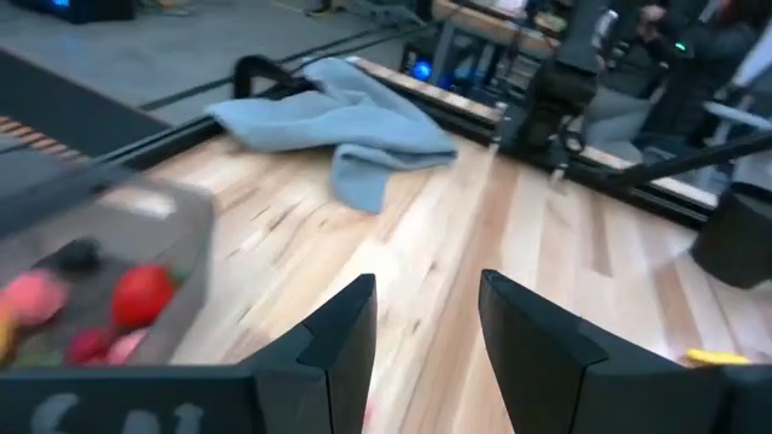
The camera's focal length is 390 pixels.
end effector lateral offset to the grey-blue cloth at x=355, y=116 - 57 millimeters to the left
